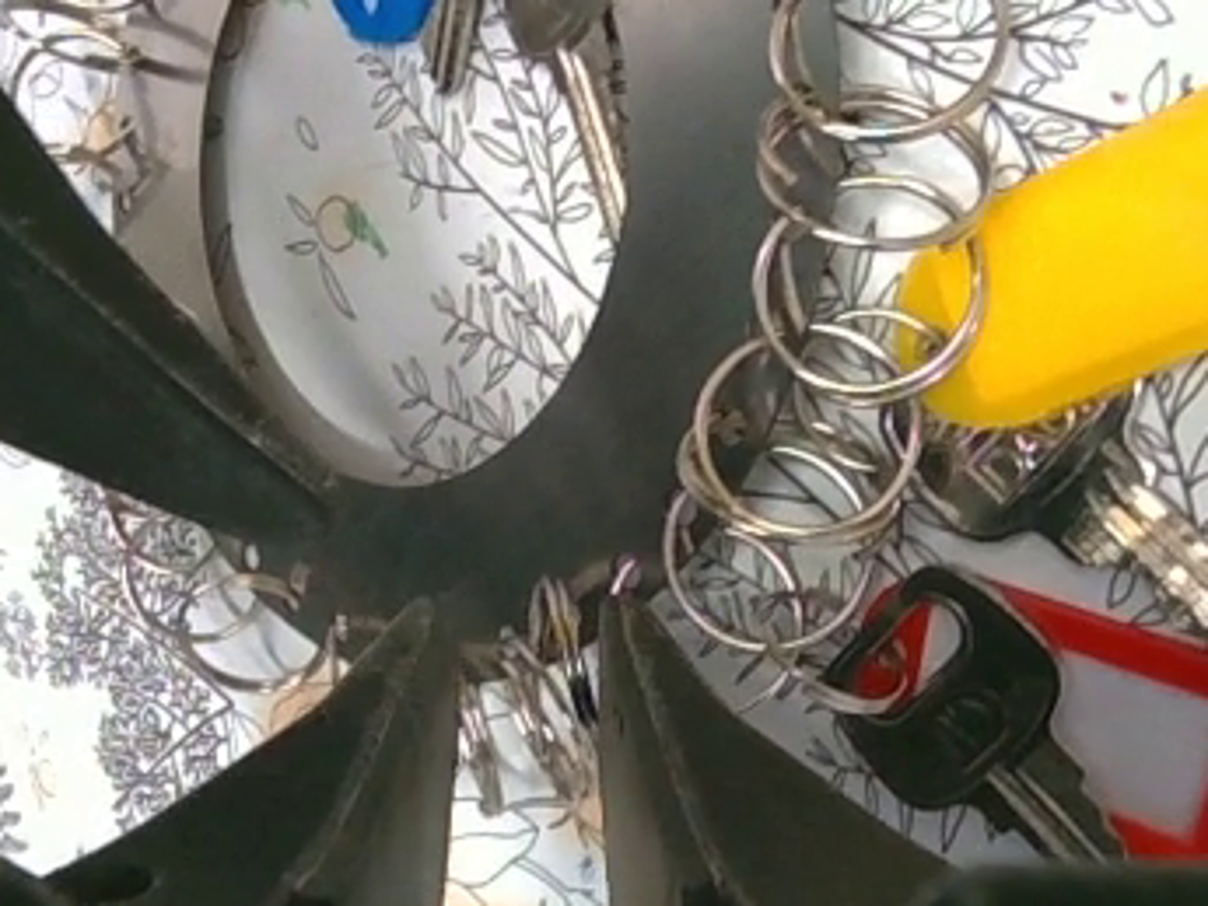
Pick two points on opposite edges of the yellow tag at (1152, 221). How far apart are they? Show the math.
Physical size ≈ 2.1 cm
Endpoints: (1117, 138), (1207, 347)
Apparent size = sqrt((1207 - 1117)^2 + (347 - 138)^2) = 228 px
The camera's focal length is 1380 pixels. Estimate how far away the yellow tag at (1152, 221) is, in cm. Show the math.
Depth = focal length * physical size / apparent size = 1380 * 2.1 / 228 = 12.7 cm
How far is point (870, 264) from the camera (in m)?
0.14
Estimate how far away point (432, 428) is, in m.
0.19
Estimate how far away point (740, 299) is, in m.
0.15
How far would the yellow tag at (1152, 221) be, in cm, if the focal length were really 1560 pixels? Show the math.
Depth = focal length * physical size / apparent size = 1560 * 2.1 / 228 = 14.4 cm
